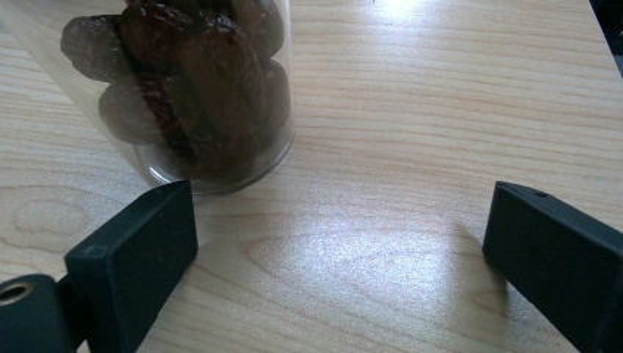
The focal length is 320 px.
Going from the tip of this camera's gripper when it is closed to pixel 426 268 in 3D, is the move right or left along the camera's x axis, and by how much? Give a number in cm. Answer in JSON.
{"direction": "right", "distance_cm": 3.7}

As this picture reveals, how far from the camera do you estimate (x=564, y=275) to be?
0.242 ft

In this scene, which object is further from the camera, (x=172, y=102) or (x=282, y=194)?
(x=282, y=194)

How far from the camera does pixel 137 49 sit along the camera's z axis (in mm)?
84

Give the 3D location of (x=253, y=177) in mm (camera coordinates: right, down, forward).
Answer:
(-26, 0, 146)

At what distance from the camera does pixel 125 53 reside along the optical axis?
8.4 cm

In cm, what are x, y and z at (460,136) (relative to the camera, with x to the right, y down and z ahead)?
(7.5, -2.0, 16.1)

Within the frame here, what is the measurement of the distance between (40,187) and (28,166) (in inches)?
0.63

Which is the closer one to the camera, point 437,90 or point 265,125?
point 265,125

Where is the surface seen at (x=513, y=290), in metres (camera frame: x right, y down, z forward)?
(0.078, 0.044, 0.123)

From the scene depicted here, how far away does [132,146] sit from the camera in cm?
11.5

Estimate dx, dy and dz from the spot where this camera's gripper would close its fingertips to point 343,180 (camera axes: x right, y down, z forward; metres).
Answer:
(0.006, -0.005, 0.037)

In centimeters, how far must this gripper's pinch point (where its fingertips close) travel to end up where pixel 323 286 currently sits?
3.9

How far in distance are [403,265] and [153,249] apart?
0.307 feet

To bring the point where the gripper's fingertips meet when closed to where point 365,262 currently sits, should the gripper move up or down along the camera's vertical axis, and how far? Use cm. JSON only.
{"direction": "down", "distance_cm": 2.8}

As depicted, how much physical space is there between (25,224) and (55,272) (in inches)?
1.19

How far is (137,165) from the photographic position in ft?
0.414

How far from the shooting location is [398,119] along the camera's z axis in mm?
167

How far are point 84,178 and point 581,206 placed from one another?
9.01 inches

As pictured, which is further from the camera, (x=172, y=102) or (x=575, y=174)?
(x=575, y=174)

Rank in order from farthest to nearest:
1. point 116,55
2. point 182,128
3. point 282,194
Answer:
point 282,194, point 182,128, point 116,55

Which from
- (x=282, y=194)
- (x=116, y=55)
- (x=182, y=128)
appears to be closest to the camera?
(x=116, y=55)

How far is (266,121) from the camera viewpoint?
127mm

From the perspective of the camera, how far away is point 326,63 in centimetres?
18.9

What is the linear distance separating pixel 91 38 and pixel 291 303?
105mm

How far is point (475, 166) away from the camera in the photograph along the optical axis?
15.1 cm

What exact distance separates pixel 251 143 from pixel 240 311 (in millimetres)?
65
